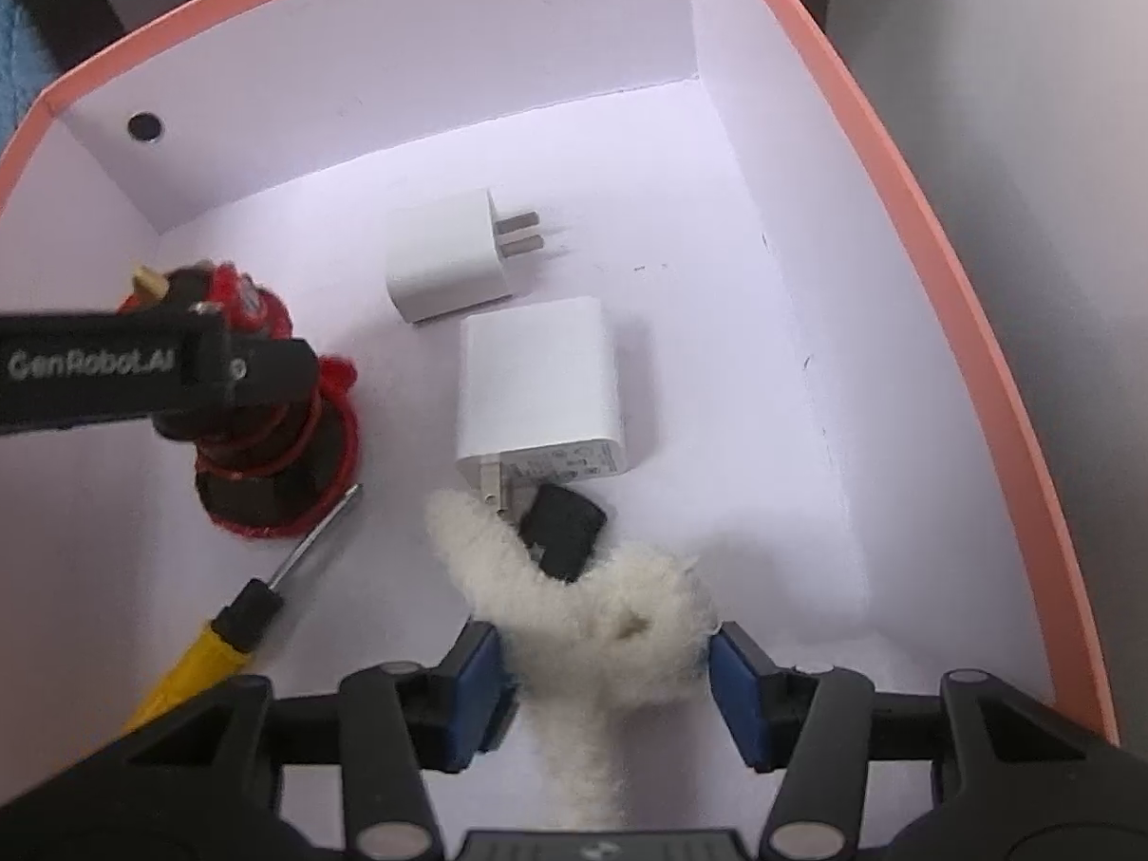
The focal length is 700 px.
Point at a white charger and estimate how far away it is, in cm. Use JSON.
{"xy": [541, 412], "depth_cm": 20.3}
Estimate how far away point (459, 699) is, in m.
0.098
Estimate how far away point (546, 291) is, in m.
0.253
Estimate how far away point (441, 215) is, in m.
0.239
